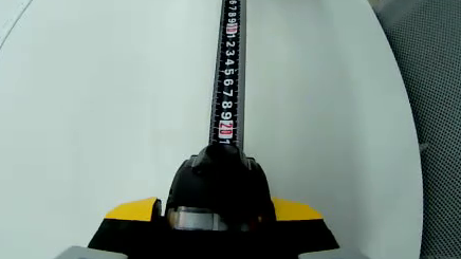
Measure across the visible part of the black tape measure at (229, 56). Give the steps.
True size ≈ 2.3 cm
Endpoints: (217, 56), (243, 57)
Size in the image = √((243 − 217)² + (57 − 56)²) = 26 px
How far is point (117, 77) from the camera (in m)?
0.187
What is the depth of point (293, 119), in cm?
17.3
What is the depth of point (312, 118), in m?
0.173
